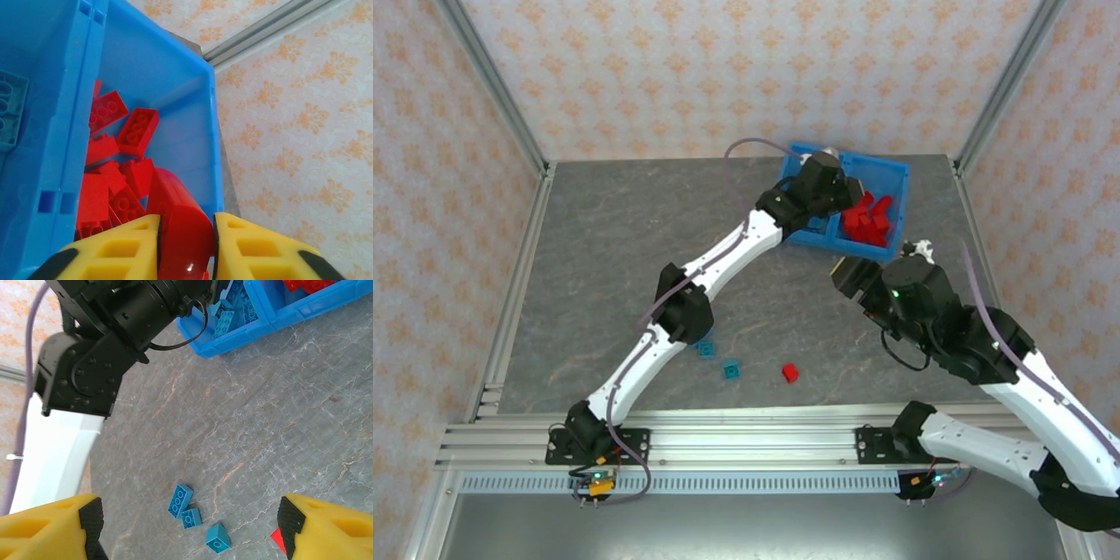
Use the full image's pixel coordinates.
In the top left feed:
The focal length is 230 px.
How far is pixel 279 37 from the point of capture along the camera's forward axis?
455 millimetres

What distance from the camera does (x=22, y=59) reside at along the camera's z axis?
21.8 centimetres

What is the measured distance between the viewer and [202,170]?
0.245 meters

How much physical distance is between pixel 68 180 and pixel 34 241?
0.105 feet

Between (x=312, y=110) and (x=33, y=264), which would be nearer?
(x=33, y=264)

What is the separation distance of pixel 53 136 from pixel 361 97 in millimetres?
444

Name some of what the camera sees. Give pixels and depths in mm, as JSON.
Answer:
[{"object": "bin", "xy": [163, 35], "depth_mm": 227}, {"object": "red brick", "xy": [178, 213], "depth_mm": 77}]

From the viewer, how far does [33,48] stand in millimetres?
208

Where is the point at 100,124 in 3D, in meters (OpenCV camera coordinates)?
(-0.091, -0.017, 0.248)

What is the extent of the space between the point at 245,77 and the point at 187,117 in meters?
0.287

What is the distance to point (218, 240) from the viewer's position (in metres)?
0.074

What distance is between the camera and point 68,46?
0.146 meters

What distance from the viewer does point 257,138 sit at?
489 millimetres

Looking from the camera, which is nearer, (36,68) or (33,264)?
(33,264)

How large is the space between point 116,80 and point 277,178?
36.1cm

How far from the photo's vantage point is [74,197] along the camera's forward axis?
0.125 m

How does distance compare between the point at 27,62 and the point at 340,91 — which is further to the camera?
the point at 340,91

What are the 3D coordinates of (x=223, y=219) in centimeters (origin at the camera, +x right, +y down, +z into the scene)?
(1.5, 2.9, 8.4)
